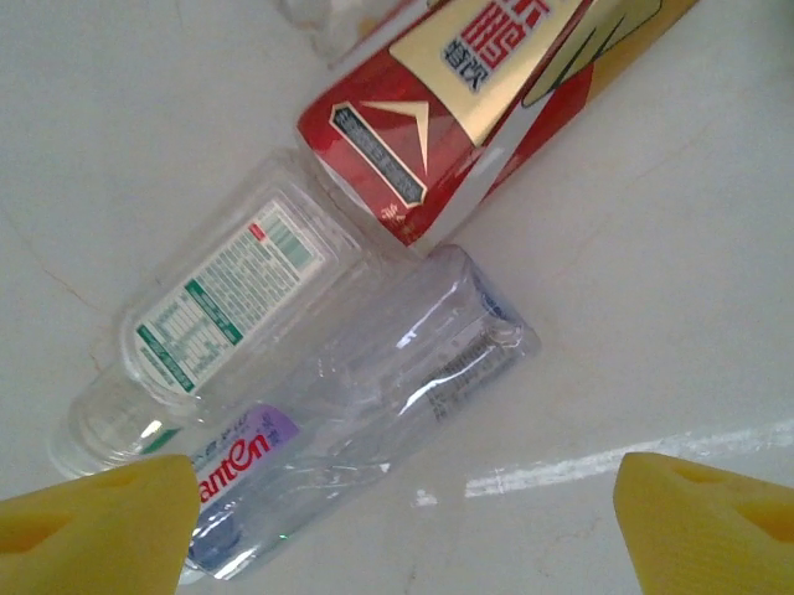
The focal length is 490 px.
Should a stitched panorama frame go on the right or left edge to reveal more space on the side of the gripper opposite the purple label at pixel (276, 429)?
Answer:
right
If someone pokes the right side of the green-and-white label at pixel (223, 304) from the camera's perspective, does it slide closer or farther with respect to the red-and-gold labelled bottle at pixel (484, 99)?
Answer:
farther
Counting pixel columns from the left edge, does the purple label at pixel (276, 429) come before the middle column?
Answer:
yes
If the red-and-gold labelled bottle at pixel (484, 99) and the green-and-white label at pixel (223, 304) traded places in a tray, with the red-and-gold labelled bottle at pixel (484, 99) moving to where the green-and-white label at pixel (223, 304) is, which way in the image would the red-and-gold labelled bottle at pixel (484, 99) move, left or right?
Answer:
left
